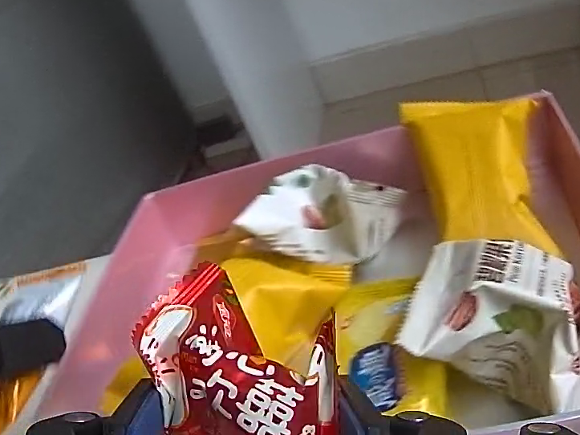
From the camera's view, compared with the white snack packet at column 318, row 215, is the red wrapper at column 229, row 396 right or left? left
Tell me whether the red wrapper has to head closer to the camera or farther from the camera to reach the white snack packet. farther
Within the camera frame, is the red wrapper situated up or down from the white snack packet? down
Is the white snack packet too wide to grasp if the fingers open to 20mm? yes
